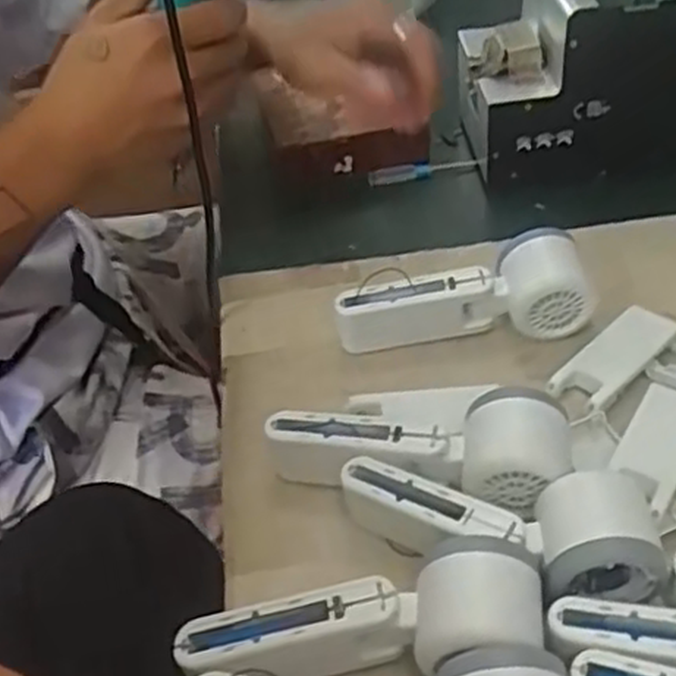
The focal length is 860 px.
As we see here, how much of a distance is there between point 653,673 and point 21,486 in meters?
0.53

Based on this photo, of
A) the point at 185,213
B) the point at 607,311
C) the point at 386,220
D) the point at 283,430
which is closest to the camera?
the point at 283,430

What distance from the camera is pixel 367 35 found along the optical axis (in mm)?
565

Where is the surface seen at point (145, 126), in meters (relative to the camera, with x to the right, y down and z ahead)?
(-0.116, -0.128, 0.531)

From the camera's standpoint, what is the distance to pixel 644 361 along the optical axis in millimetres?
534

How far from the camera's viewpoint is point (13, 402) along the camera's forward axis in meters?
0.70

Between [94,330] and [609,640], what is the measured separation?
529mm

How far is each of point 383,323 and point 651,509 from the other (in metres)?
0.20

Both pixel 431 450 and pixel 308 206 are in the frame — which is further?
pixel 308 206

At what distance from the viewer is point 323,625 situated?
392mm

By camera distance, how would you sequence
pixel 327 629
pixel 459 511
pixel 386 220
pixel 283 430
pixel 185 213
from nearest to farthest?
1. pixel 327 629
2. pixel 459 511
3. pixel 283 430
4. pixel 386 220
5. pixel 185 213

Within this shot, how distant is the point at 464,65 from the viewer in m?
0.71

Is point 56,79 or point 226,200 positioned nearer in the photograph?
point 56,79

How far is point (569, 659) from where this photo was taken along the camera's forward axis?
14.75 inches

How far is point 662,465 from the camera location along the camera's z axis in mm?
470

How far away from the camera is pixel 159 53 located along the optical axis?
0.51m

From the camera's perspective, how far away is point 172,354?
0.92 metres

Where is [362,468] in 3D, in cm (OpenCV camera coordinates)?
(1.4, 7.0, 46.0)

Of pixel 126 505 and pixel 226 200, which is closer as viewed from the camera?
pixel 126 505

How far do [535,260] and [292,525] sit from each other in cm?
22.8

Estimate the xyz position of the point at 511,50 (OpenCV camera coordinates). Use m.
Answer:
(0.134, -0.222, 0.654)

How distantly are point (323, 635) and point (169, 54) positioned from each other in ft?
1.09

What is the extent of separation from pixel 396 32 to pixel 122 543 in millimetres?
380
